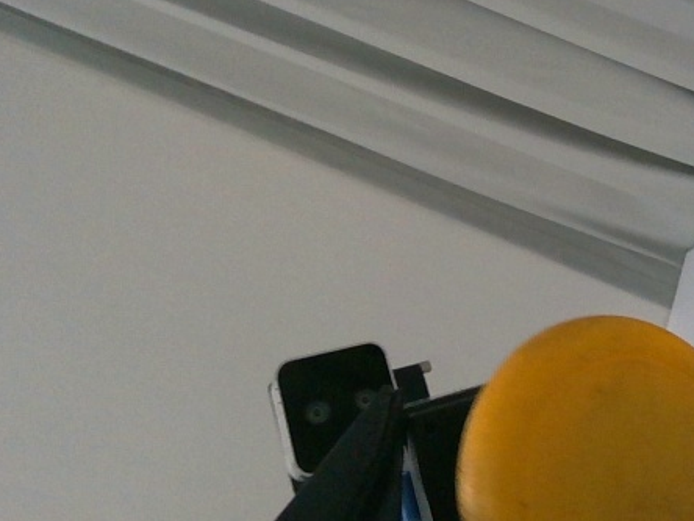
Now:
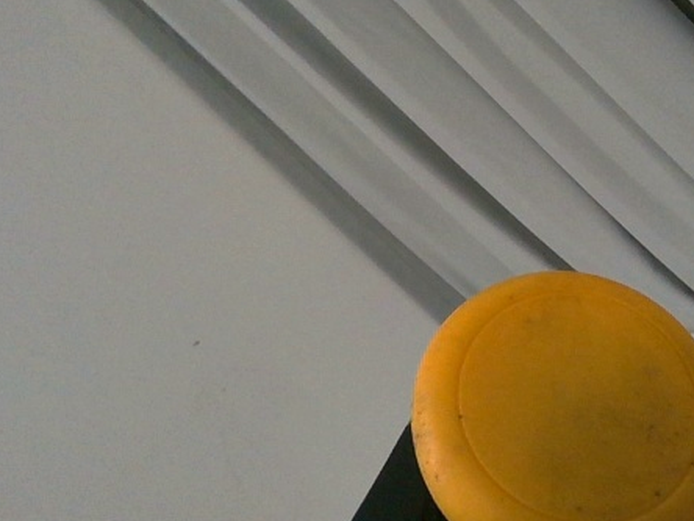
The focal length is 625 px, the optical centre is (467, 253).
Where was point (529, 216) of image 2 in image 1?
[597, 120]
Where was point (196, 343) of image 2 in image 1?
hidden
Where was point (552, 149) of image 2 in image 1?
[590, 41]
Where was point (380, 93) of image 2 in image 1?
[410, 60]
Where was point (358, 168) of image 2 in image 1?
[423, 141]
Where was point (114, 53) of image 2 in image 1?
[179, 127]
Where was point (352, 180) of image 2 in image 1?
[422, 156]
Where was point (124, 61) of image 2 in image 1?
[189, 131]
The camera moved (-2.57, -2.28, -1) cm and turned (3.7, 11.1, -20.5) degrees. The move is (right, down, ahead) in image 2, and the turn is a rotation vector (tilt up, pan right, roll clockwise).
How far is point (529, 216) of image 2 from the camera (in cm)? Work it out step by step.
Same point in image 1: (597, 120)
Lens distortion: small
With the camera's turn undone = (597, 120) rotated by (-3.7, -11.1, 20.5) degrees = (506, 195)
Shift in x = 506 − 529 = -23 px
Pixels from centre = 506 − 467 = 39 px
Depth = (focal length × move right − pixels from centre × move ahead) / shift = (625 × (-2.57) − 39 × (-1)) / (-23) = (-1606.25 − (-39)) / (-23) = -1567.25 / (-23) = 68.1 cm
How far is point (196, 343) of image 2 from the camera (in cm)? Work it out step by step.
Same point in image 1: hidden, so can't triangulate
Depth ≈ 83.8 cm
